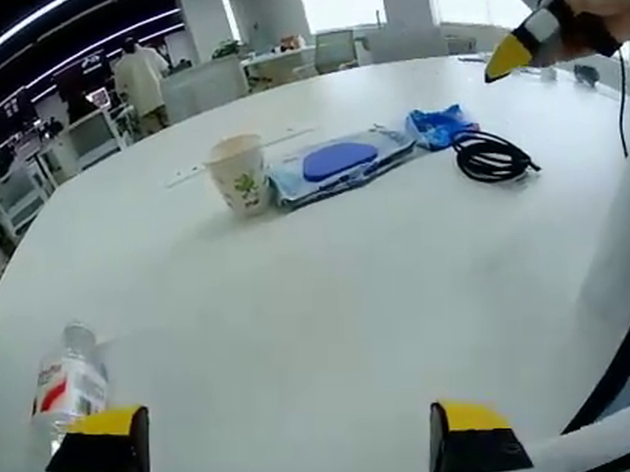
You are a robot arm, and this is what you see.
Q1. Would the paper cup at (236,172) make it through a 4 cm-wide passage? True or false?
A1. false

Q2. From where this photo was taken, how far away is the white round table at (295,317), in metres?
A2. about 0.241 m

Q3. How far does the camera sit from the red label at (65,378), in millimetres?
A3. about 174 mm

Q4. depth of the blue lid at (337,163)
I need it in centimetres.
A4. about 38.9 cm

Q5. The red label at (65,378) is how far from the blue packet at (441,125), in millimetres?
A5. about 566 mm

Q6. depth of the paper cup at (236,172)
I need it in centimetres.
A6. about 32.6 cm

